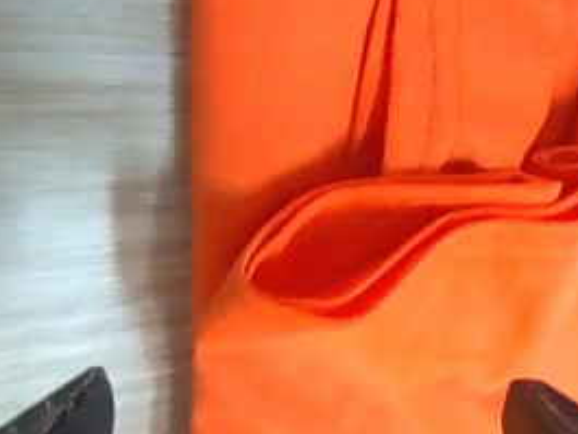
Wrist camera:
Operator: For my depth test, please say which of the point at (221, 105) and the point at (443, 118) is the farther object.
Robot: point at (443, 118)
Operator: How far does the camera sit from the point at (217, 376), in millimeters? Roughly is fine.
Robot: 199
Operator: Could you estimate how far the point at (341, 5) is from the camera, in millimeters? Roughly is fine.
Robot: 193
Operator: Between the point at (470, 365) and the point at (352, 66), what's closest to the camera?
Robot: point at (352, 66)
